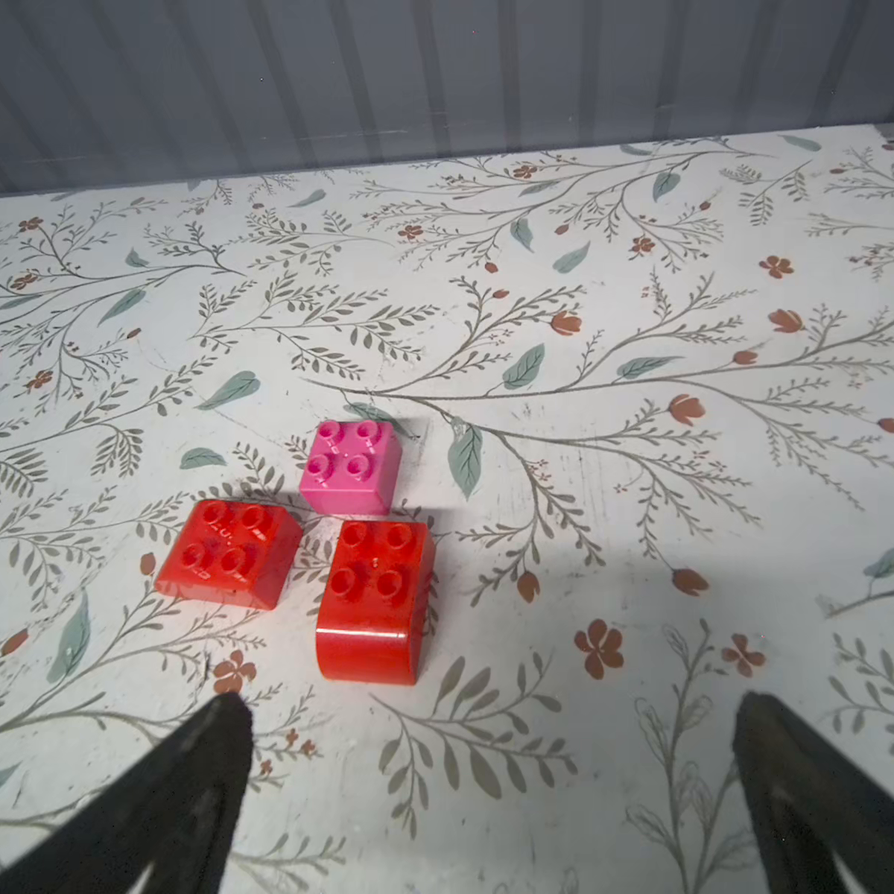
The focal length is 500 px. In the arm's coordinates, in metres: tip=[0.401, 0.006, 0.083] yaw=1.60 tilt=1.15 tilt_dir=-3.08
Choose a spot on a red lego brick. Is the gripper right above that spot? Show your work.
Red lego brick: pixel (230, 560)
Where the gripper would land: (518, 781)
Offset right in the picture ≈ -0.102 m
Offset up in the picture ≈ 0.061 m
Picture right, in the arm's axes = (cos(yaw), sin(yaw)) = (cos(1.60), sin(1.60)) = (-0.029, 1.000)
Picture up, in the arm's axes = (-sin(yaw), cos(yaw)) = (-1.000, -0.029)
Move = offset right × picture right + offset up × picture up = -0.102 × (-0.029, 1.000) + 0.061 × (-1.000, -0.029) = (-0.058, -0.104) m
New position = tip + move = (0.401, 0.006) + (-0.058, -0.104) = (0.343, -0.098) m
Length of the move = √((-0.058)² + (-0.104)²) = 0.119 m
Lined up (within 0.02 m)? 0.119 ≥ 0.02, so no
